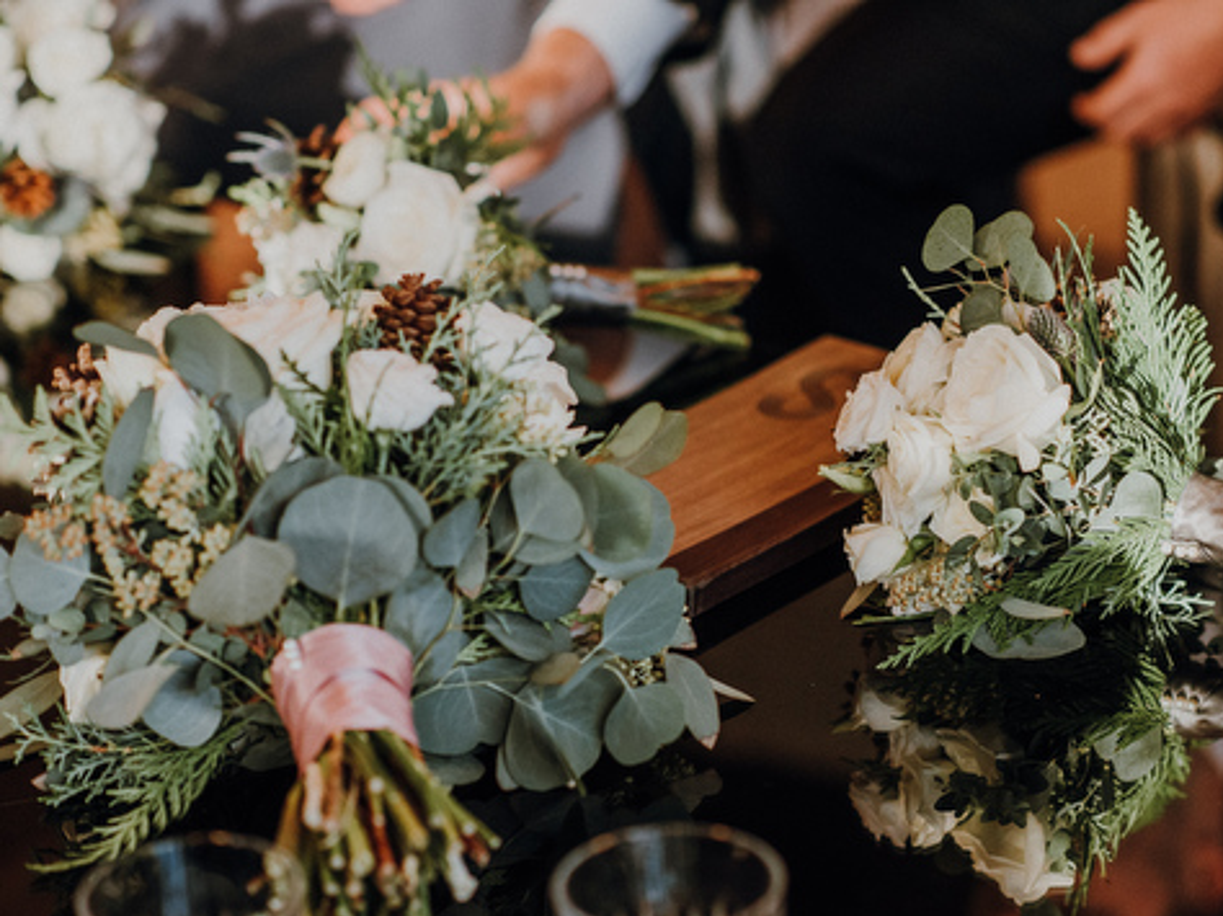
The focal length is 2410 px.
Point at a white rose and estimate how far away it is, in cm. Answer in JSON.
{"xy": [282, 336], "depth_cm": 106.9}
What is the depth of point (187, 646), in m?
1.051
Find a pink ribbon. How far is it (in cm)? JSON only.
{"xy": [341, 687], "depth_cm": 99.9}
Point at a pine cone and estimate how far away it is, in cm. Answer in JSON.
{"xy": [414, 316], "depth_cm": 110.9}
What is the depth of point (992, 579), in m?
1.211
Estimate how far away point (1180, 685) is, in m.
1.175
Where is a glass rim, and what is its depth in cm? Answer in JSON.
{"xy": [666, 832], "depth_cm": 91.0}
